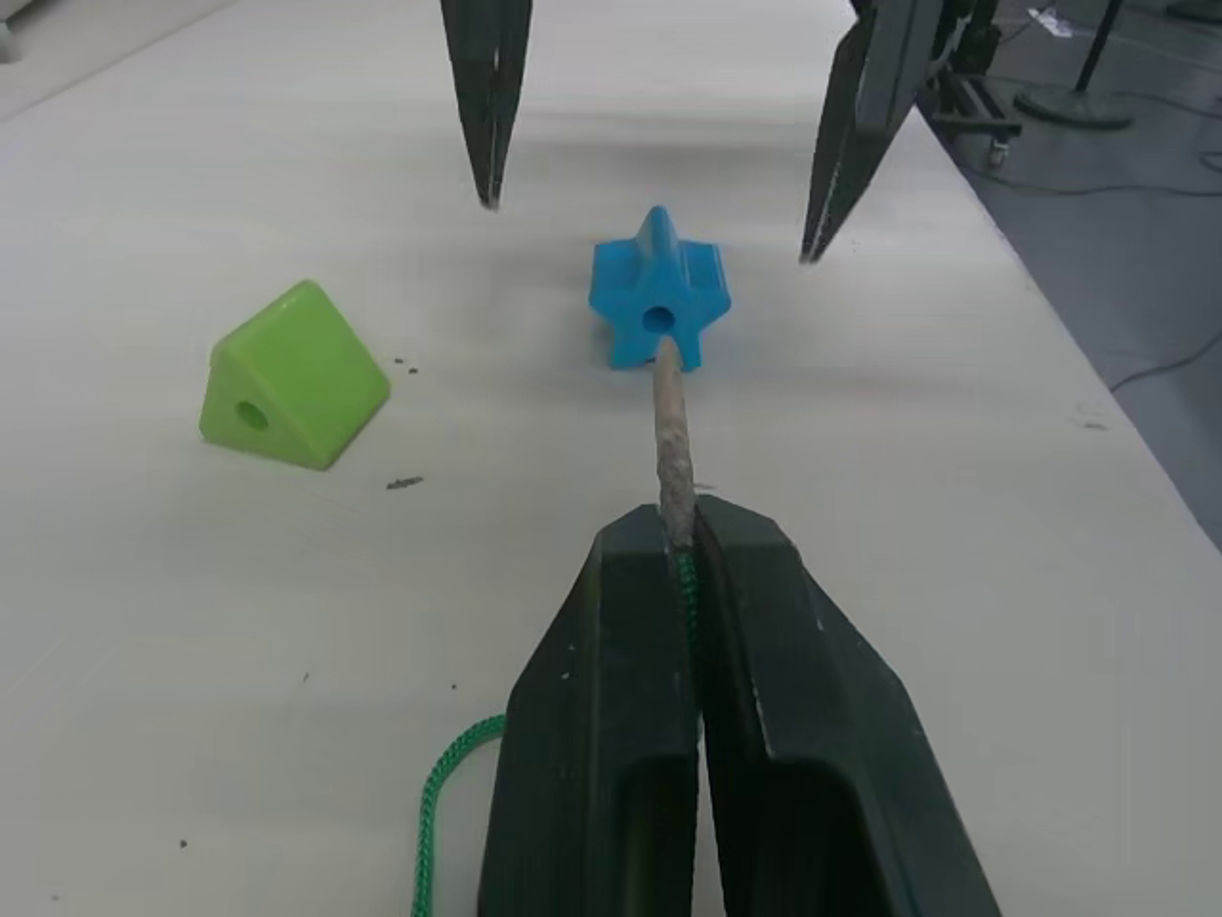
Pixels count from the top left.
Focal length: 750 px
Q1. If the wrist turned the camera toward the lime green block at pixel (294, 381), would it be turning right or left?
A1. left

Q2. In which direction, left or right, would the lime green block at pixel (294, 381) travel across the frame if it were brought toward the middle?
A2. right

